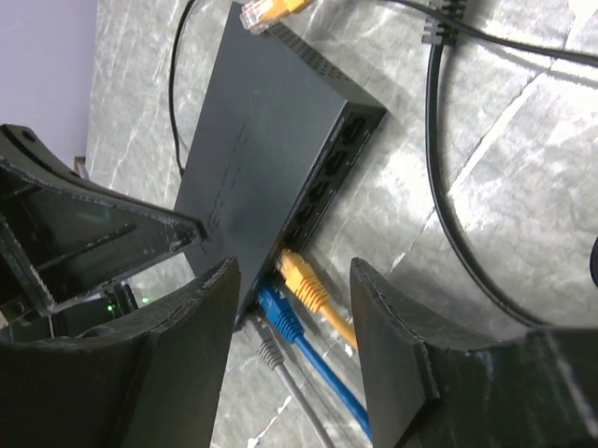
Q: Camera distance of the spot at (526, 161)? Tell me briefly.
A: From where the picture was taken, the spot at (526, 161) is about 11.5 centimeters away.
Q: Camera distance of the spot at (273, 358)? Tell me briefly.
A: From where the picture was taken, the spot at (273, 358) is about 20.6 centimeters away.
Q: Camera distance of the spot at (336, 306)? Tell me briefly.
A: From where the picture was taken, the spot at (336, 306) is about 18.5 centimeters away.
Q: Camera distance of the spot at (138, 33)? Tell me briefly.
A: From where the picture was taken, the spot at (138, 33) is about 35.6 centimeters away.
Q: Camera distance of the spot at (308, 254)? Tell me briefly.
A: From where the picture was taken, the spot at (308, 254) is about 19.7 centimeters away.
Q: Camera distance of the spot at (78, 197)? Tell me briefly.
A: From where the picture was taken, the spot at (78, 197) is about 18.6 centimeters away.
